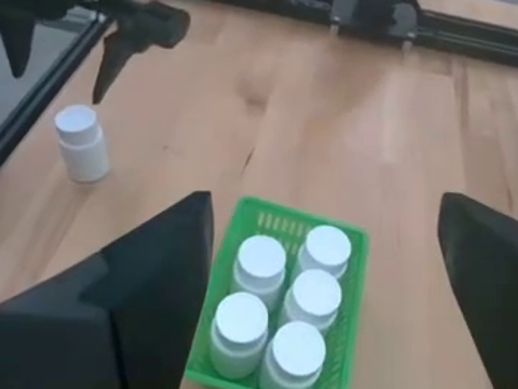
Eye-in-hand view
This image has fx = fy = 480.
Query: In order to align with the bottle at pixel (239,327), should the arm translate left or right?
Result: Confirmed: left.
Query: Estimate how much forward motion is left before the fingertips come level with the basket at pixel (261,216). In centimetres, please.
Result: Estimated 27.8 cm.
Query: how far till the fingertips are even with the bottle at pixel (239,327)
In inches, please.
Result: 6.4 in.
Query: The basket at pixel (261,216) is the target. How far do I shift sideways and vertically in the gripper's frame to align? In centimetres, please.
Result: It's 2.7 cm left and 15.0 cm down in the gripper's frame.
